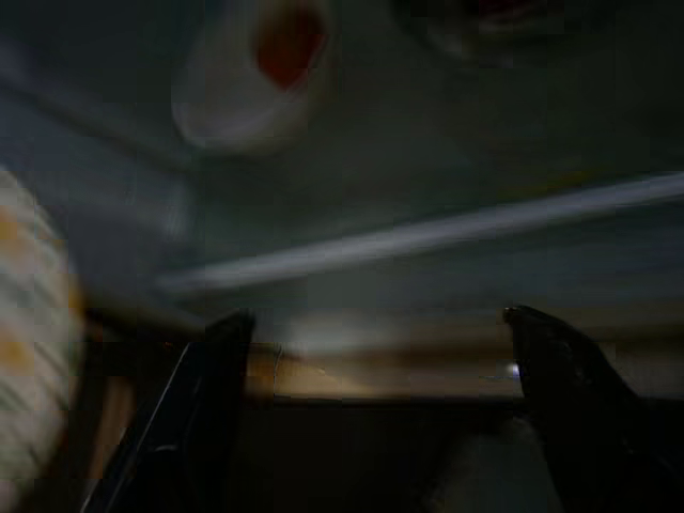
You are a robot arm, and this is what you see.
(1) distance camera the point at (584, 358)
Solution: 81 mm
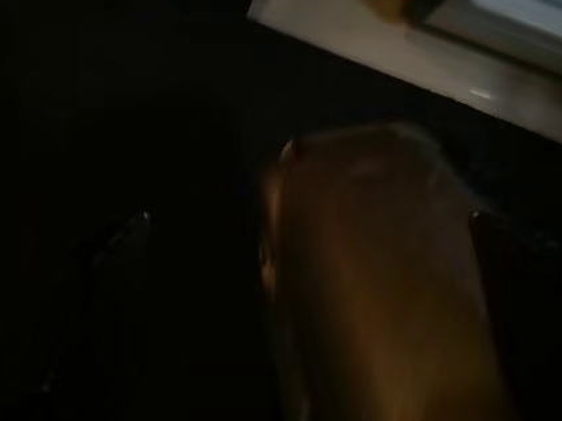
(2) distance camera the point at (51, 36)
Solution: 468 mm
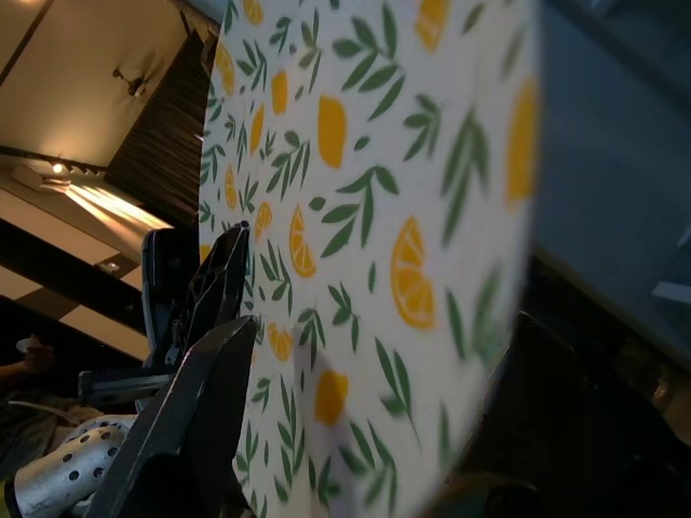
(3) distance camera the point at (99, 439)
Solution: 277 mm
